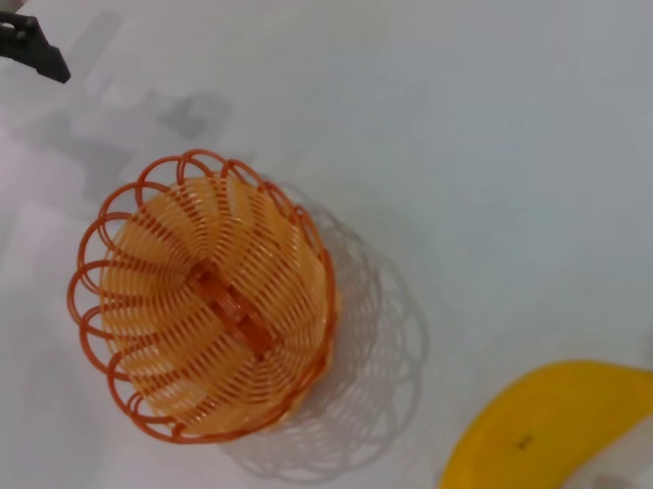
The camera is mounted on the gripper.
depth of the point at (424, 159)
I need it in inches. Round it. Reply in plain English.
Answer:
The camera sees the point at (424, 159) at a depth of 13 in.
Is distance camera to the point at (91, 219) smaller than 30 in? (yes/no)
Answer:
Yes
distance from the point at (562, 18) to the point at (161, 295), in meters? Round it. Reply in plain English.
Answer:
distance from the point at (562, 18) to the point at (161, 295) is roughly 0.27 m
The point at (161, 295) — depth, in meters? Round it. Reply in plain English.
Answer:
The point at (161, 295) lies at roughly 0.35 m from the camera.
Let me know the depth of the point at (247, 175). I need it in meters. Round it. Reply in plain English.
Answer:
Relative to the camera, the point at (247, 175) sits at a depth of 0.38 m.
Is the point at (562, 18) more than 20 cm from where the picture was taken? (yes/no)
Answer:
Yes
